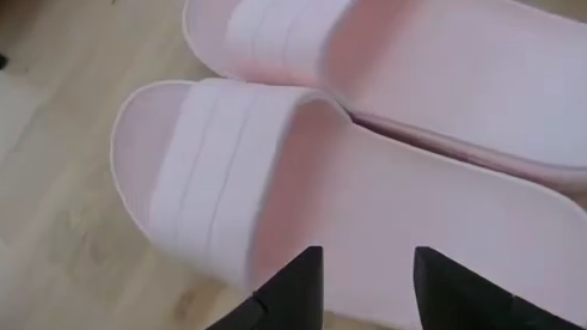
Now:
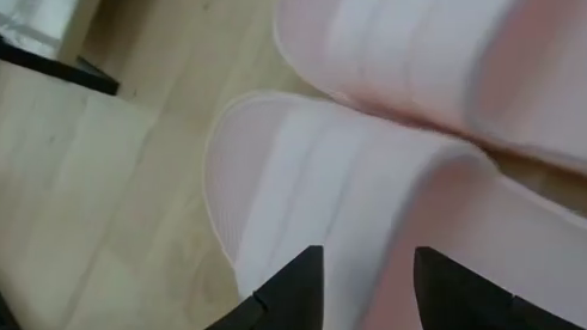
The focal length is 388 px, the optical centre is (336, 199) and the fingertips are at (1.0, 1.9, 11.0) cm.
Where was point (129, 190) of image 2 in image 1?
[10, 164]
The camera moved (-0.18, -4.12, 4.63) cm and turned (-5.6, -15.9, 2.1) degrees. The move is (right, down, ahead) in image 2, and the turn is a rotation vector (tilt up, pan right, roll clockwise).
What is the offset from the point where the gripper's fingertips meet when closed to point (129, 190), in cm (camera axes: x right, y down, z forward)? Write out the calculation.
Same point in image 1: (10, 164)
Lens distortion: small
Without the rotation = (10, 164) rotated by (5.6, 15.9, -2.1) degrees = (158, 142)
Disparity in y = 142 - 190 = -48 px
Pixels from centre = 142 - 199 = -57 px
Depth = (focal length · move down - pixels from centre · move ahead) / disparity = (388 · (-4.12) - (-57) · 4.63) / (-48) = (-1598.56 - (-263.91)) / (-48) = -1334.65 / (-48) = 27.8 cm
Right of the camera = (x - centre x) · depth / focal length = (129 - 336) · 27.8 / 388 = -14.8 cm
Down from the camera = (y - centre y) · depth / focal length = (190 - 199) · 27.8 / 388 = -0.6 cm
From the fingertips = (right, down, depth) - fingertips = (-14.8, -0.6, 27.8) - (1.0, 1.9, 11.0) = (-15.8, -2.5, 16.8) cm
Is that point where the fingertips would close? no
